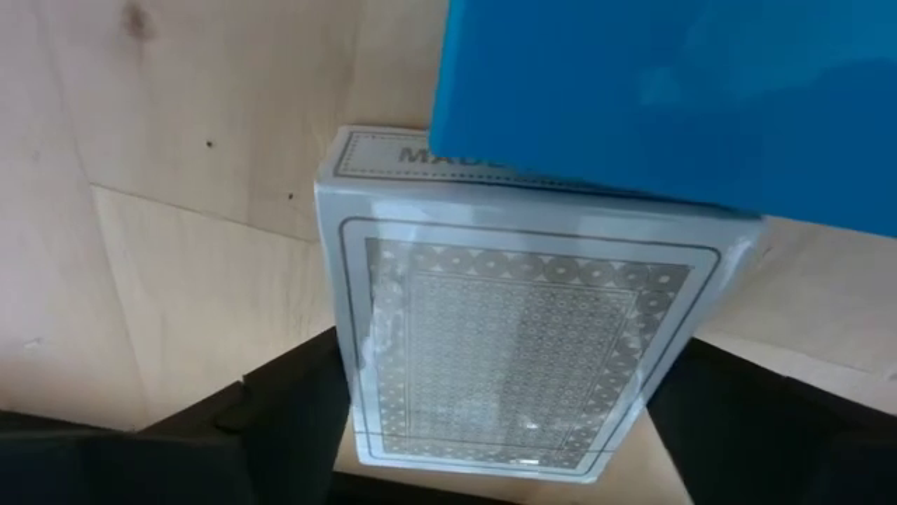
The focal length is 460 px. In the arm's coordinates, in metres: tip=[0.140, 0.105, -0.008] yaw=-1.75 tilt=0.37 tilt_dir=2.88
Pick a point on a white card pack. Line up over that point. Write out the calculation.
White card pack: at (519, 337)
Where the gripper would land: (494, 336)
Gap right in the picture ≈ 0.002 m
Gap up in the picture ≈ 0.022 m
Picture right, in the arm's axes = (cos(yaw), sin(yaw)) = (cos(-1.75), sin(-1.75)) = (-0.178, -0.984)
Picture up, in the arm's axes = (-sin(yaw), cos(yaw)) = (0.984, -0.178)
Move = gap right · picture right + gap up · picture up = 0.002 · (-0.178, -0.984) + 0.022 · (0.984, -0.178) = (0.021, -0.006) m
Goal = tip + move = (0.140, 0.105) + (0.021, -0.006) = (0.161, 0.099) m
Distance to move = √(0.021² + (-0.006)²) = 0.022 m
Lined up before moving (within 0.02 m)? 0.022 ≥ 0.02, so no
